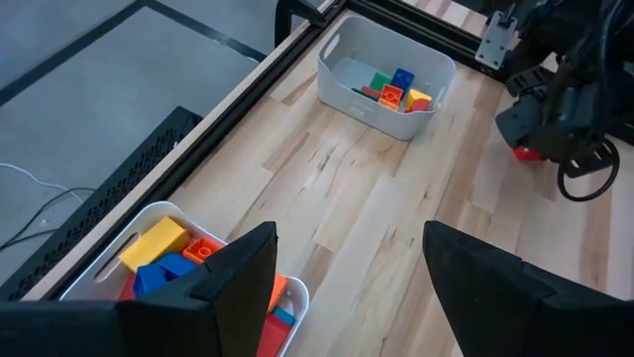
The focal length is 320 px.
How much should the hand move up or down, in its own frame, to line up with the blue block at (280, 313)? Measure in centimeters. The up/down offset of the blue block at (280, 313) from the tool axis, in the gripper frame, is 17.7 centimeters down.
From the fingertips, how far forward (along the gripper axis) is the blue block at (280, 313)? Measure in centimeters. Approximately 15.8 centimeters.
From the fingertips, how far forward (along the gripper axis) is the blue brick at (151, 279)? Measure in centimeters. Approximately 16.0 centimeters.
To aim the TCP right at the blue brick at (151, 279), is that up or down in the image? Shift down, then it points at the blue brick at (151, 279).
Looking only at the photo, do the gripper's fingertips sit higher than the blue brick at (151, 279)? Yes.
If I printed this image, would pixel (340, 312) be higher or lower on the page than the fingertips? In the image, pixel (340, 312) appears lower than the fingertips.
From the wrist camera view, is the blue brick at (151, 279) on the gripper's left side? Yes.
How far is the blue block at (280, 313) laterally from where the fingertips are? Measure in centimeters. Roughly 5.0 centimeters to the left for the blue block at (280, 313).
